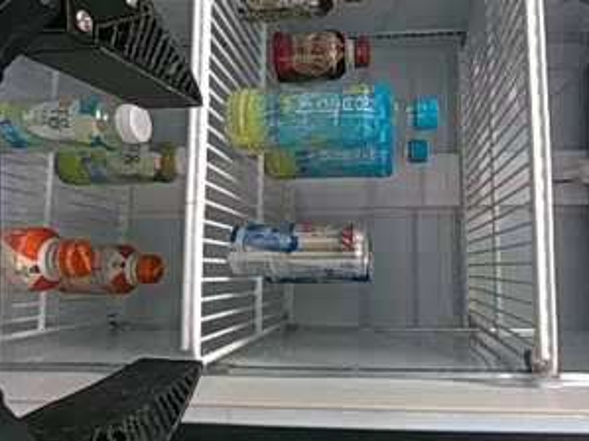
* **the lid at (134,125) to the can at (308,252) straight line (cm):** 22.8
* **the can at (308,252) span across (cm):** 5.6
* **the can at (308,252) real-world length (cm):** 13.5
